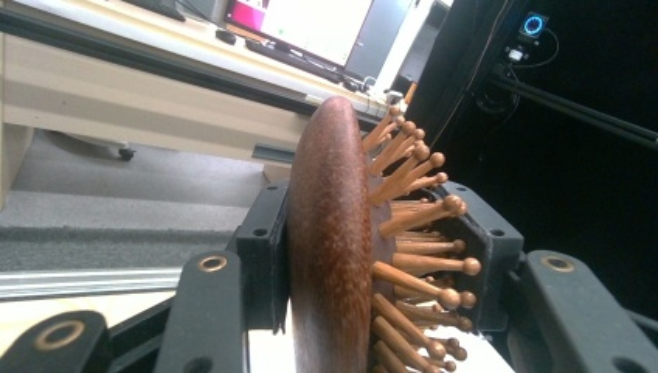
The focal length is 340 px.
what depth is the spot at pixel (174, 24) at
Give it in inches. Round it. 46
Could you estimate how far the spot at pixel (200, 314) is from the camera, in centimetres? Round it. 6
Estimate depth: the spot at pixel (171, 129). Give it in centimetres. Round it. 124
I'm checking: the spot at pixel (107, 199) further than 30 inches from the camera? yes
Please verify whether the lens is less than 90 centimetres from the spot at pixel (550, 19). no
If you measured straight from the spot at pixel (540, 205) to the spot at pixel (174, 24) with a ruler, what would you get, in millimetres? 1435
